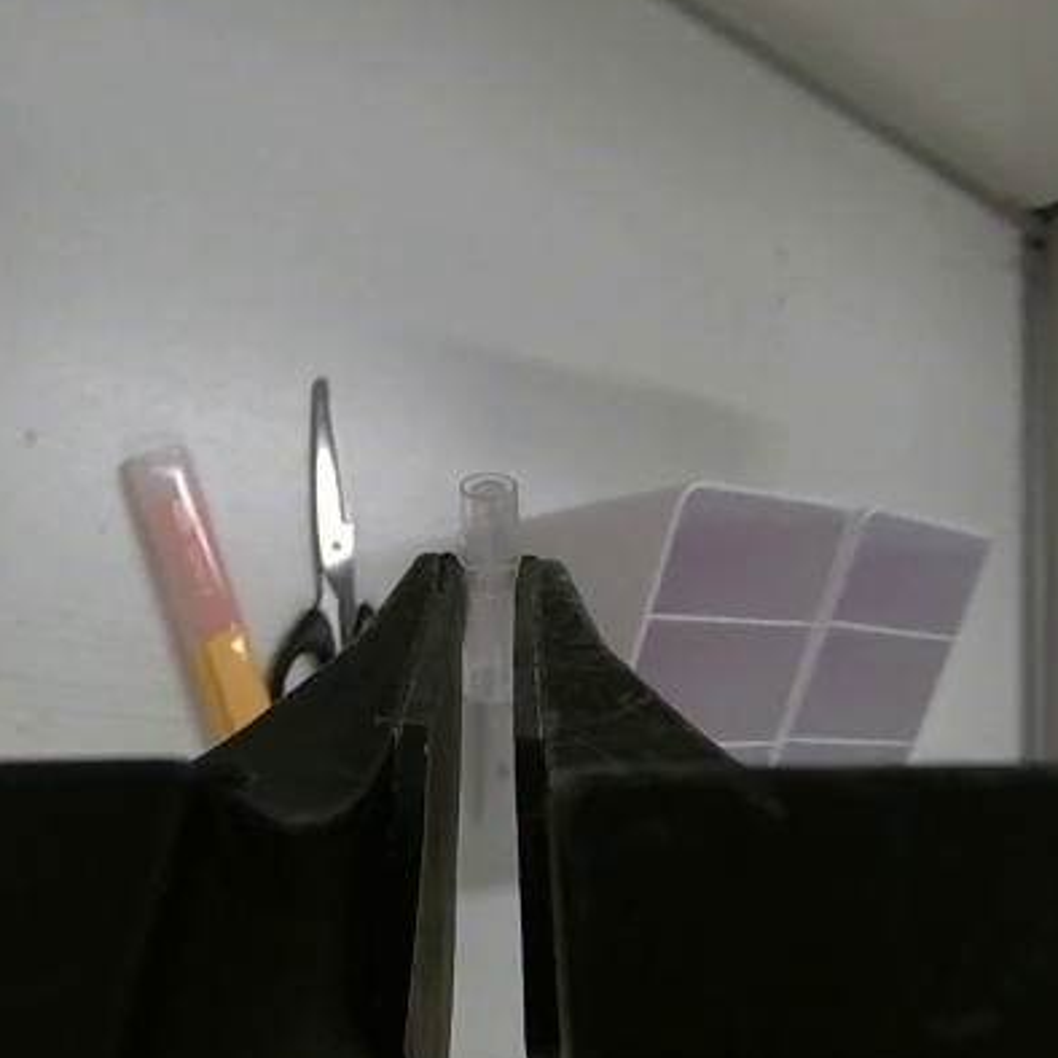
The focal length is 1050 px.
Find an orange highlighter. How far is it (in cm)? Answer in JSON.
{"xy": [165, 495], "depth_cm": 39.2}
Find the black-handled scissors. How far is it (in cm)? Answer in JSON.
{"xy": [337, 610], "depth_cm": 43.4}
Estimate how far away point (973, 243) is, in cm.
76.9
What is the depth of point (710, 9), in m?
0.633
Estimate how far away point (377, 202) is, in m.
0.476
